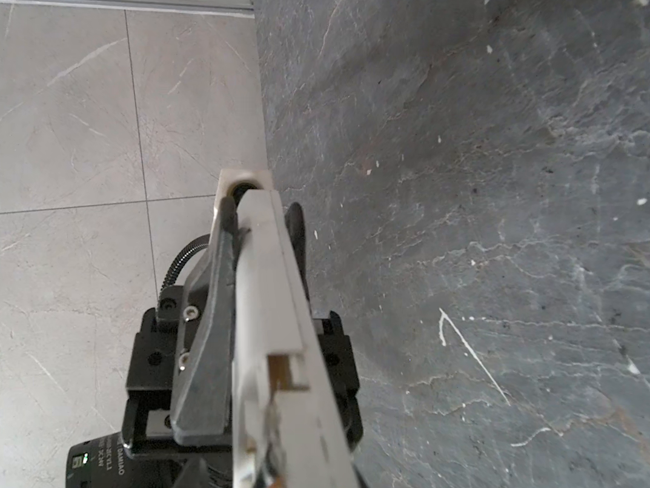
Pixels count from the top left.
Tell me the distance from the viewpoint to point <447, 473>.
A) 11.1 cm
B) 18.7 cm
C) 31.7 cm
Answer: C
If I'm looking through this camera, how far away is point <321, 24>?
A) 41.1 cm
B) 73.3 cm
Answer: A
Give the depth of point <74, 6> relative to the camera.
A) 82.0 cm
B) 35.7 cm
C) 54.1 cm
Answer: C
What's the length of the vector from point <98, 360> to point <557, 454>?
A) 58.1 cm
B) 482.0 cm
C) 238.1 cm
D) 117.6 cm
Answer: A
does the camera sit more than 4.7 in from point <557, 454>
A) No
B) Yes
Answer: B
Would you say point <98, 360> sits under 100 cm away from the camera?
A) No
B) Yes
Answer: B
